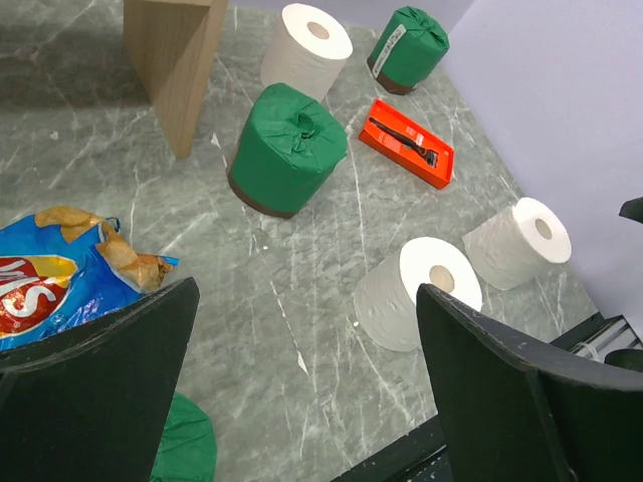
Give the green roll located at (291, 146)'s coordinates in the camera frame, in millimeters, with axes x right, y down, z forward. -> (-29, -100, 403)
